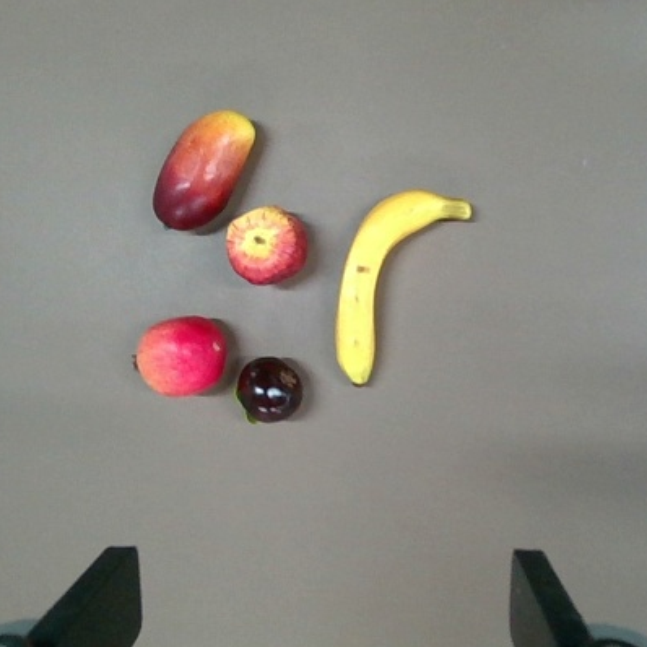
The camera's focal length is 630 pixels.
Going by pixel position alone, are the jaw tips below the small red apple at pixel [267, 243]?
yes
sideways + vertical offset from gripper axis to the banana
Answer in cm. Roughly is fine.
right: 4cm and up: 14cm
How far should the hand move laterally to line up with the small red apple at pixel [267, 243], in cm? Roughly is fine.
left: 7cm
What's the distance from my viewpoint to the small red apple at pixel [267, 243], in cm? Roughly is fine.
54cm
